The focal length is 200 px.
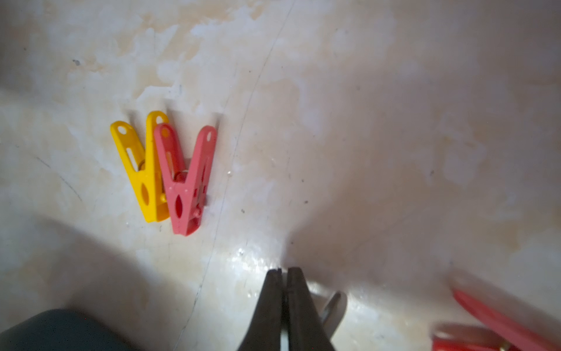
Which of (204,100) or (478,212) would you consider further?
(204,100)

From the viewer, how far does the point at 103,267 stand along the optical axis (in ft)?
0.449

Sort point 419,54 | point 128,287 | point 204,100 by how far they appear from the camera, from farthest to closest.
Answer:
1. point 128,287
2. point 204,100
3. point 419,54

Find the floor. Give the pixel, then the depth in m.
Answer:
(395, 121), 0.085 m

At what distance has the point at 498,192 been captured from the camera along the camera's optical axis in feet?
0.262

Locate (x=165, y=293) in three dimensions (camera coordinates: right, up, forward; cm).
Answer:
(-7.5, -7.2, 12.7)

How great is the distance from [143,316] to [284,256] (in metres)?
0.112

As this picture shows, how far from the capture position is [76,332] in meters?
0.128

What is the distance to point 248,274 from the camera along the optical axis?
111 millimetres

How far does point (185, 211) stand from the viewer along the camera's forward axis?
10.1 cm

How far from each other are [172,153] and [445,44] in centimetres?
13.1

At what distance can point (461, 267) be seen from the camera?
0.282 ft

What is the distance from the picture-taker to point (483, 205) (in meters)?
0.082

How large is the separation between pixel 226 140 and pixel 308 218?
0.058 metres

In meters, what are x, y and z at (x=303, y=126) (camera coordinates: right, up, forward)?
(0.010, 0.021, 0.094)

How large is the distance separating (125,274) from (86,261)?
3.4 centimetres

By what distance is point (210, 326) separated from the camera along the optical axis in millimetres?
122

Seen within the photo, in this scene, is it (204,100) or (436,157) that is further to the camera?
(204,100)
